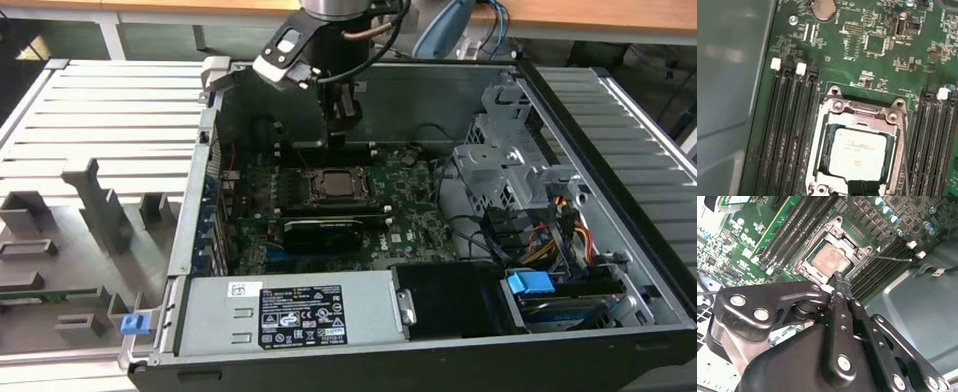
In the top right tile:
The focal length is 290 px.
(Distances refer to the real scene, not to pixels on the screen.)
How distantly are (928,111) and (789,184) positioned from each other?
0.432 ft

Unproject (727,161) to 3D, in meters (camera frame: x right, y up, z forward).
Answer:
(-0.073, -0.046, 0.217)

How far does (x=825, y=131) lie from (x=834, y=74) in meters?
0.048

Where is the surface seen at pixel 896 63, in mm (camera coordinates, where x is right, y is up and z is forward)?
(59, 29, 238)

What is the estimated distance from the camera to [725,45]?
16.8cm

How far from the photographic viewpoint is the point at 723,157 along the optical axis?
0.208m

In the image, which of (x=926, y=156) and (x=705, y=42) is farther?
(x=926, y=156)

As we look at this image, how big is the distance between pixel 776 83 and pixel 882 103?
91mm

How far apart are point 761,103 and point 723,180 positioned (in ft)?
0.215

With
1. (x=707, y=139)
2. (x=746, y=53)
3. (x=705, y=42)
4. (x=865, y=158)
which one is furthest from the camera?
(x=865, y=158)

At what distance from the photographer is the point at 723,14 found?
15.6 cm

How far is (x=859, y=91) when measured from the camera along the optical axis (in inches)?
9.46

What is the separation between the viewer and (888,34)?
0.238 meters

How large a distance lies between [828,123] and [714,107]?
94 mm

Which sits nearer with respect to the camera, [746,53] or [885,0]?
[746,53]

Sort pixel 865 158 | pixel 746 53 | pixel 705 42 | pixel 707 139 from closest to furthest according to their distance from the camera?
pixel 705 42 → pixel 707 139 → pixel 746 53 → pixel 865 158

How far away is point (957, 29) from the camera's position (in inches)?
9.23

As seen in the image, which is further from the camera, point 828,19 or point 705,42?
point 828,19

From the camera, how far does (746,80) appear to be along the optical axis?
21.5 cm

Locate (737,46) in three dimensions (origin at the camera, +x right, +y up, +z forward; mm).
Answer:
(-58, 33, 186)

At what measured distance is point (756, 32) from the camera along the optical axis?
21.4 cm

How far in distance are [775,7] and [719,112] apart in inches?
4.28

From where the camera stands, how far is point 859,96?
9.46 inches
